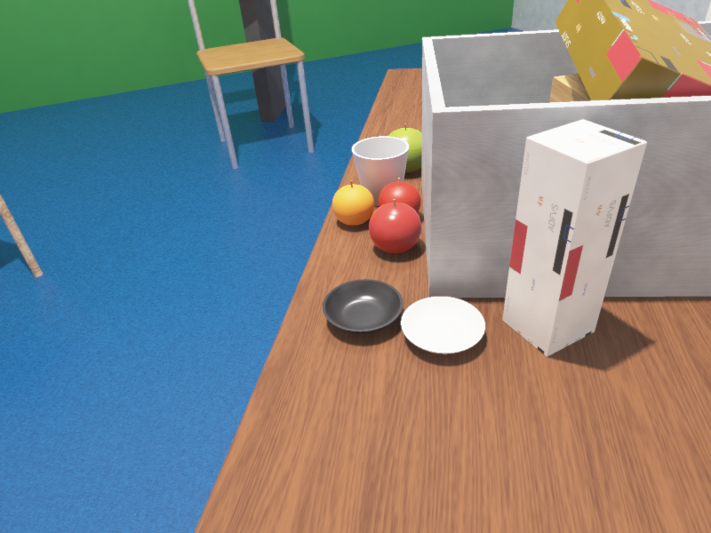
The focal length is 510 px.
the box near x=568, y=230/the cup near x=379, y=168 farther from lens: the cup
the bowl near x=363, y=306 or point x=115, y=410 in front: the bowl near x=363, y=306
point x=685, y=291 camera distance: 56.3 cm
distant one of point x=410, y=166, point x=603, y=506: point x=410, y=166
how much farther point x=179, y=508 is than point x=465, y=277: 49.2 cm
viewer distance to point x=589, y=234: 43.6 cm
